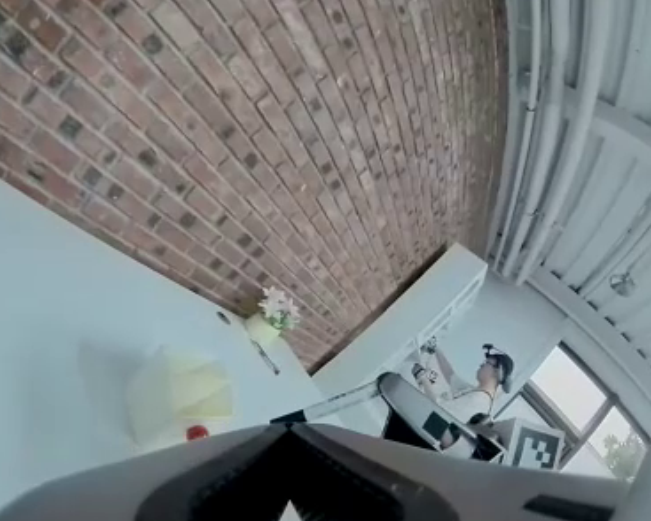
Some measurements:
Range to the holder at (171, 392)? roughly 0.25 metres
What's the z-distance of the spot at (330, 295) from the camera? roughly 1.30 metres
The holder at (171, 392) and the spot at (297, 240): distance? roughly 0.74 metres
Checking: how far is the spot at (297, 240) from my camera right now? roughly 0.95 metres
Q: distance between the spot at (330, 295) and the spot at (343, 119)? roughly 0.79 metres
